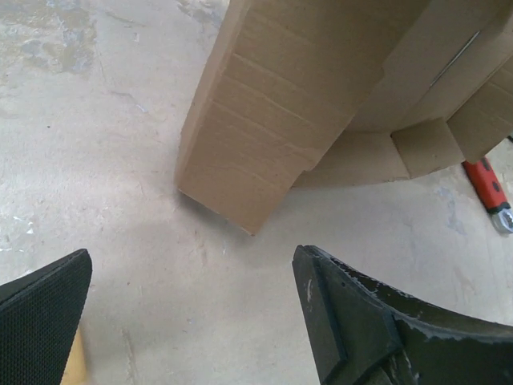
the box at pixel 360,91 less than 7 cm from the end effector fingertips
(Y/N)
N
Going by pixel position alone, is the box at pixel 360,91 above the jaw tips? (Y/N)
Y
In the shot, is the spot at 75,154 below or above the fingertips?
above
